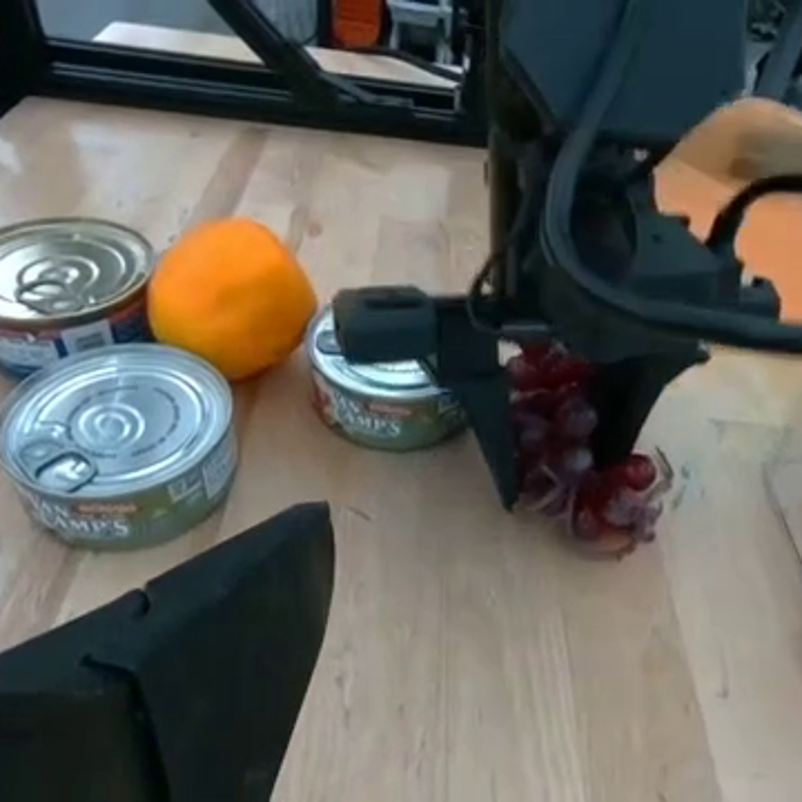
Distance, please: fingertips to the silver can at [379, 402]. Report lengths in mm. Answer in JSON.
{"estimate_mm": 216}
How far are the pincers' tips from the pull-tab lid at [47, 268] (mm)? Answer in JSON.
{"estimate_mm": 324}
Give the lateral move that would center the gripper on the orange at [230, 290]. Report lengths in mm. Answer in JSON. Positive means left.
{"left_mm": 132}
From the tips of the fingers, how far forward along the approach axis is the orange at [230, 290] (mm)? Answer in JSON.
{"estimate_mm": 217}
